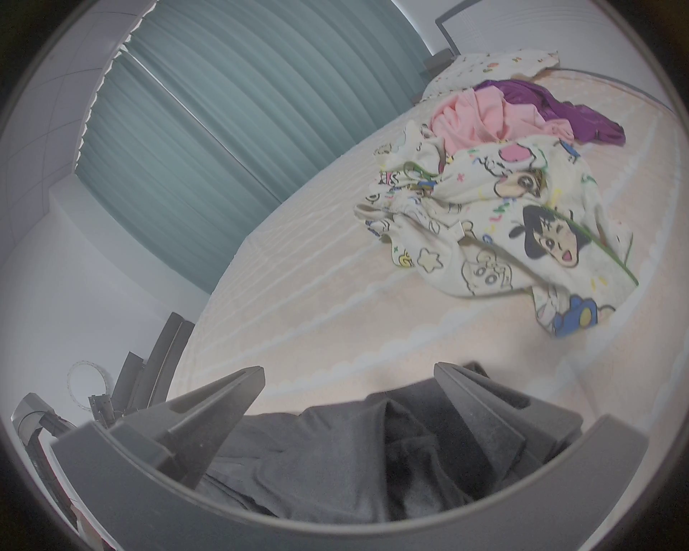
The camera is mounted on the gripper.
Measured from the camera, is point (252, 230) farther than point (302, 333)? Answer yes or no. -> yes
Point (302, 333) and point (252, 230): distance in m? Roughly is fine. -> 1.78
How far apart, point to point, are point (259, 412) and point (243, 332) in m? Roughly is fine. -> 0.20
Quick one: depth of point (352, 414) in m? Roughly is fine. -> 0.13
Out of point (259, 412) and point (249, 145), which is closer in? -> point (259, 412)
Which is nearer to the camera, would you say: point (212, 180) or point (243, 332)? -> point (243, 332)
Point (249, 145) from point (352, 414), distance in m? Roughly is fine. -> 1.73
